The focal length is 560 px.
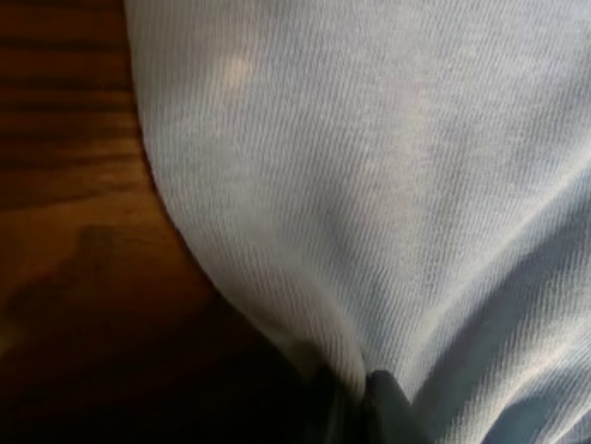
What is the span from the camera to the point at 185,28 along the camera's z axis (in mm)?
77

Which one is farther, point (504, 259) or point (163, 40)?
point (504, 259)

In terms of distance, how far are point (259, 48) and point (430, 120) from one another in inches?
1.19

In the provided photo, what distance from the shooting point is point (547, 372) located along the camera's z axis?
0.354ft

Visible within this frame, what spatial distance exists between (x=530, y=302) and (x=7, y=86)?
9.2cm

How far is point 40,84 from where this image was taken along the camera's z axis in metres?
0.08

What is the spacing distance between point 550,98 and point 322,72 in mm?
41

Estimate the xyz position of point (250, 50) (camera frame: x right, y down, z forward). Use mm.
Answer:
(-6, -24, 80)

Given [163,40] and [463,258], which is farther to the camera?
[463,258]

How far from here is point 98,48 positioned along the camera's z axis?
0.08 m

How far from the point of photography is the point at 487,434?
0.359 ft

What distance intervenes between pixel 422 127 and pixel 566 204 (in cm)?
3.4

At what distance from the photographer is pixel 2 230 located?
82mm

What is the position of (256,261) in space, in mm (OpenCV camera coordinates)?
(-6, 6, 90)

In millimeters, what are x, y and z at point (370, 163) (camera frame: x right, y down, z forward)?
(12, -9, 88)

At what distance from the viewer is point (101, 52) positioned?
77 mm

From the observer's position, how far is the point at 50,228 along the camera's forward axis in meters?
0.08

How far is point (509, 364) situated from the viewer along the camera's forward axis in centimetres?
10.3
